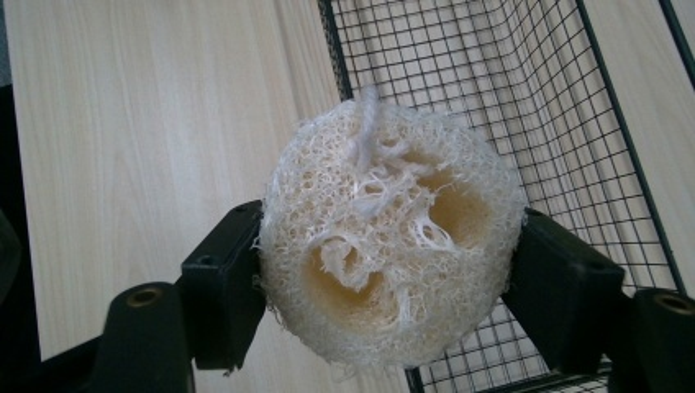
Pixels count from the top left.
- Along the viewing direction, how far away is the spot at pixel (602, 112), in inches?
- 10.9 in.
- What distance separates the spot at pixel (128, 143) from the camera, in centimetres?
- 26.7 cm.
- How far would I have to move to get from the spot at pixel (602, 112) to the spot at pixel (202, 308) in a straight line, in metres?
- 0.321 m.
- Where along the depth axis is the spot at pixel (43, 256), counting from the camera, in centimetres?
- 25.3 cm.
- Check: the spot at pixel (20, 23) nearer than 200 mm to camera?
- Nope.
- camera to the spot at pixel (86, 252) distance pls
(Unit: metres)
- 0.254 m.
